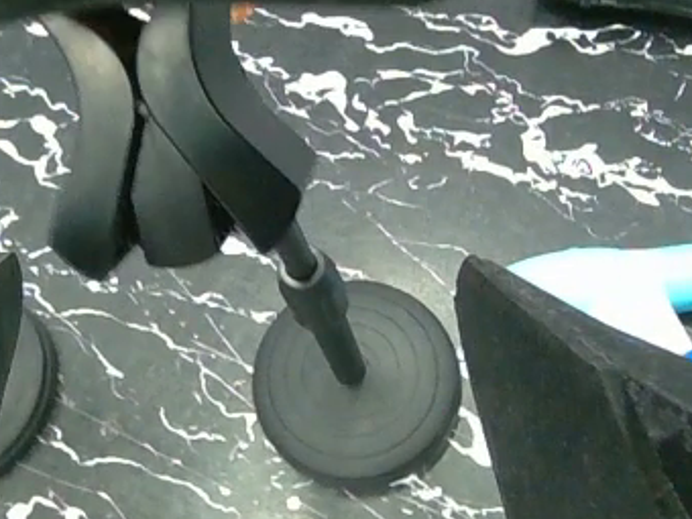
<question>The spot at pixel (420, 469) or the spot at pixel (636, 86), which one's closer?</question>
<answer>the spot at pixel (420, 469)</answer>
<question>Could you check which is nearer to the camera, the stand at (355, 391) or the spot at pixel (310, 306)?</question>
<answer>the spot at pixel (310, 306)</answer>
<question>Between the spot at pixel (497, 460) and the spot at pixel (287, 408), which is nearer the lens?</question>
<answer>the spot at pixel (497, 460)</answer>
